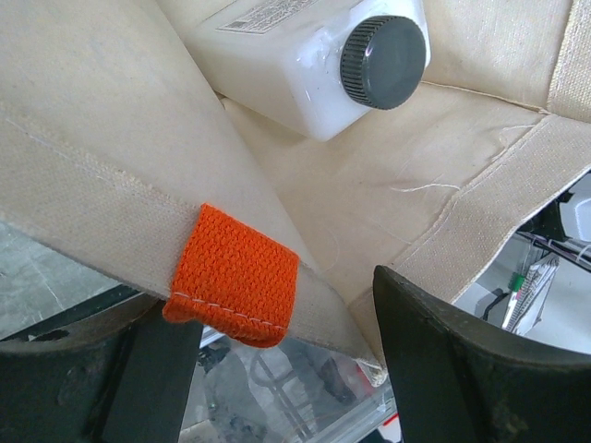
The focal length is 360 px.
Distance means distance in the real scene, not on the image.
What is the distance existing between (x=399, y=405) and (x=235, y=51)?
0.561 ft

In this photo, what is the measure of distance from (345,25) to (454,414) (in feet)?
0.460

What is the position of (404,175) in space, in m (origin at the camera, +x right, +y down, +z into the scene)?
(0.050, -0.022, 0.162)

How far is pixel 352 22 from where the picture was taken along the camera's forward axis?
0.146 m

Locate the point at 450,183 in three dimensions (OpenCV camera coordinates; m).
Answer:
(0.065, -0.017, 0.150)

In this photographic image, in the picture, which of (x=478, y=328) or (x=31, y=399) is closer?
(x=31, y=399)

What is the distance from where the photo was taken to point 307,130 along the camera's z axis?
0.166 m

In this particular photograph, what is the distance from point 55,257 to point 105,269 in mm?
271

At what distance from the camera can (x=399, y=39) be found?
14.2cm

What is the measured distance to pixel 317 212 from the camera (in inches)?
6.72

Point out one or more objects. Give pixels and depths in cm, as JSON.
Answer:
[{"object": "dark cap", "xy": [351, 55], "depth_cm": 14.5}]

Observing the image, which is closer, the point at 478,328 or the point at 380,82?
the point at 478,328

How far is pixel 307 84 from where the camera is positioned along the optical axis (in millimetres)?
151

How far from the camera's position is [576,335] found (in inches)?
35.17

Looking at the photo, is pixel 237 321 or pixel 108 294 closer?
pixel 237 321

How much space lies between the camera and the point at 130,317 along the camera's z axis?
3.43 inches

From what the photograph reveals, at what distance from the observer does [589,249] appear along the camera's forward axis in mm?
639

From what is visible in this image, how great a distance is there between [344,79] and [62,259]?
0.872 ft
